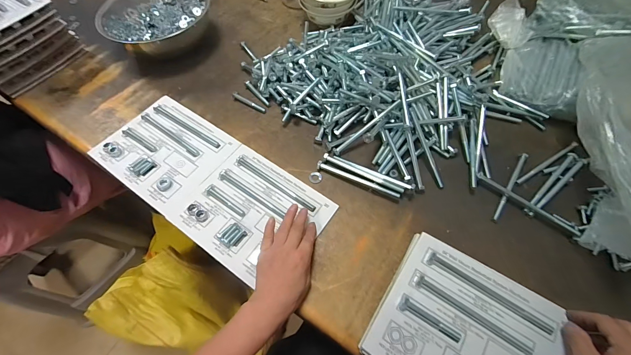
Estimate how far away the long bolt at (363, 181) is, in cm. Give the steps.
Edges: (318, 164), (400, 198)
Physical size ≈ 15.9 cm
Size in pixels = √((400 - 318)² + (198 - 164)²) = 89 px
Focal length ≈ 290 px
Depth = focal length × physical size / size in pixels = 290 × 15.9 / 89 = 51.8 cm
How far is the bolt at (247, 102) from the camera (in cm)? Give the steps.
Edges: (232, 93), (265, 113)
Physical size ≈ 8.2 cm
Size in pixels = √((265 - 232)² + (113 - 93)²) = 39 px
Depth = focal length × physical size / size in pixels = 290 × 8.2 / 39 = 61.0 cm
